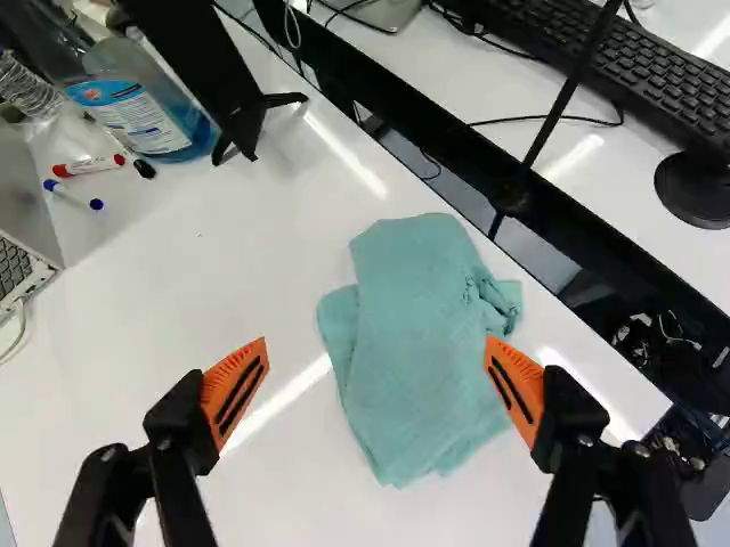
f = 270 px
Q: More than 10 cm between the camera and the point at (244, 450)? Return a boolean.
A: True
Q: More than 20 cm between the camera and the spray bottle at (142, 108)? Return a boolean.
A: True
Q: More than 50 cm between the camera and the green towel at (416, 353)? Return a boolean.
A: False
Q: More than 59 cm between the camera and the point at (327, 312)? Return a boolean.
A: False
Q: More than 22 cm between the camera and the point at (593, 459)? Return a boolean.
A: False
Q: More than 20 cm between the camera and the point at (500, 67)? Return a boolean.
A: True
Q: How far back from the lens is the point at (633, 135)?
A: 29.1 cm.
